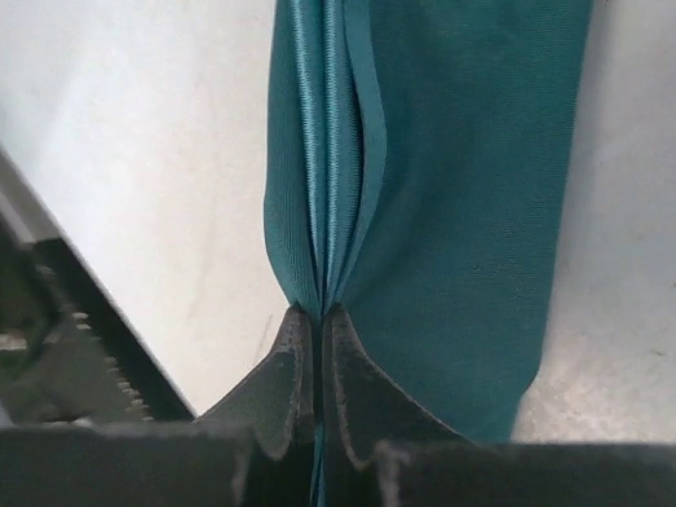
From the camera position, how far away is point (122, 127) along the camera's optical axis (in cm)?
24.6

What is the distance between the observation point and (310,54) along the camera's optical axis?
0.453 feet

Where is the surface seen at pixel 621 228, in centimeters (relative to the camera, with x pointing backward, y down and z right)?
(-15.4, -0.7, 7.8)

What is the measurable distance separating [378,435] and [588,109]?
0.395 ft

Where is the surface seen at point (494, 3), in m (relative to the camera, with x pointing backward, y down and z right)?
(-0.152, -0.068, 0.043)

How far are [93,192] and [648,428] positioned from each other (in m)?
0.244

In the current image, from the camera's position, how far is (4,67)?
0.281 meters

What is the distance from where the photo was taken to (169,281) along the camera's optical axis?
250 mm

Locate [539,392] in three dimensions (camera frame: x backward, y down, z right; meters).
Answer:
(-0.175, 0.043, 0.063)

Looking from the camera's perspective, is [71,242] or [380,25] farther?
[71,242]

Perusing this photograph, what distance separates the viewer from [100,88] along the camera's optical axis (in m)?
0.248

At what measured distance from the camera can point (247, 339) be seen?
0.233 metres

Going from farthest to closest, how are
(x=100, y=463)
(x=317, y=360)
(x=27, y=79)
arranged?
(x=27, y=79)
(x=317, y=360)
(x=100, y=463)

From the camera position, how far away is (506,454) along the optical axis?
32mm

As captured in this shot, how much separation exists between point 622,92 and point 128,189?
0.656ft

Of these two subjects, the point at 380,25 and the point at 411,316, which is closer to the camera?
the point at 380,25

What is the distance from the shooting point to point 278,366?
10.1cm

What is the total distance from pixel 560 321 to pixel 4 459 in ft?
0.528

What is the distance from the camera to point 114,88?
244mm

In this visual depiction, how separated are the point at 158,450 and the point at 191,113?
0.210m

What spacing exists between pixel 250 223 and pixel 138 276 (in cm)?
7.4

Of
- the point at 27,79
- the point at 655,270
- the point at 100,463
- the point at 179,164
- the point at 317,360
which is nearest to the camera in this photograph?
the point at 100,463
